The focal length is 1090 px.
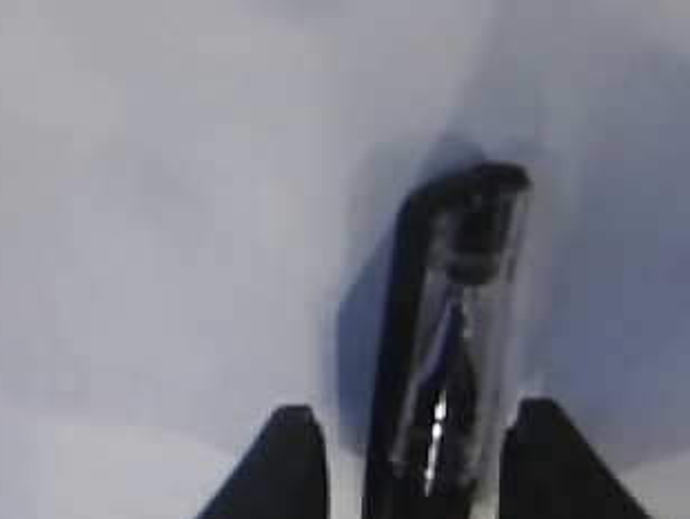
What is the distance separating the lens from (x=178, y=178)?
4.82 inches

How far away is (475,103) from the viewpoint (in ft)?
0.36

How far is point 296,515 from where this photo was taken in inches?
3.69

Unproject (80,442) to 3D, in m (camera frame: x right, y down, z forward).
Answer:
(-0.033, 0.023, 0.142)

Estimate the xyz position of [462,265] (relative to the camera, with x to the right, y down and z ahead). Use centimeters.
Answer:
(1.2, 0.1, 11.1)

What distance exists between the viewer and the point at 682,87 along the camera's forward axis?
0.10 meters

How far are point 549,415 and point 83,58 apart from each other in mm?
62

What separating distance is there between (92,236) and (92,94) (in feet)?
0.06

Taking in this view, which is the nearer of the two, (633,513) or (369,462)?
(633,513)

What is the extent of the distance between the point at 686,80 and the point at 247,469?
5.6 cm

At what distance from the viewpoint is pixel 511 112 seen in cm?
11.0

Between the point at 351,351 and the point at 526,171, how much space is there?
0.100ft

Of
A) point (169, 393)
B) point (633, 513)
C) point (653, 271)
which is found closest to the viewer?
point (633, 513)

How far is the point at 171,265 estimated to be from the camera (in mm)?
128

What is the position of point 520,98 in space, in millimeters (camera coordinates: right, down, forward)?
(18, -16, 109)

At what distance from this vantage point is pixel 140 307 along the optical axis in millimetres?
131

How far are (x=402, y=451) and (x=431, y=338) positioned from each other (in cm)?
1.5

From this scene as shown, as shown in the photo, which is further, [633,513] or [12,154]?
[12,154]

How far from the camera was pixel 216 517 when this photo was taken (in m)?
0.09

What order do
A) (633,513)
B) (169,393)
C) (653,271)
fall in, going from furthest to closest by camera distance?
(169,393), (653,271), (633,513)

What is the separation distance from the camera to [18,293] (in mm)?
134

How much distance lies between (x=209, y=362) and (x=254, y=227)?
0.02 m
